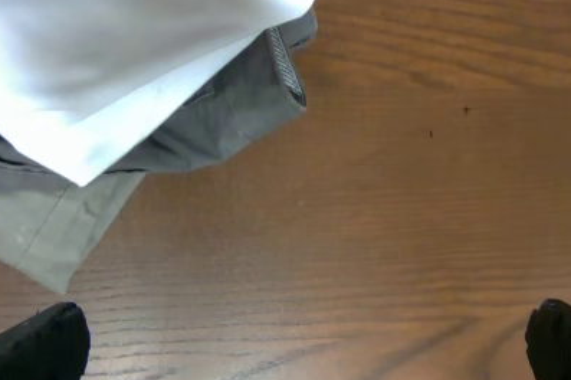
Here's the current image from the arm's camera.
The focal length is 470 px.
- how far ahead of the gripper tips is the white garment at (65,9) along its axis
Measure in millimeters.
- ~121 mm
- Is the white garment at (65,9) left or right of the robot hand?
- Left
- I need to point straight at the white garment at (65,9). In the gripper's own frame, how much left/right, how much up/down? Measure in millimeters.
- Left 97 mm / up 45 mm
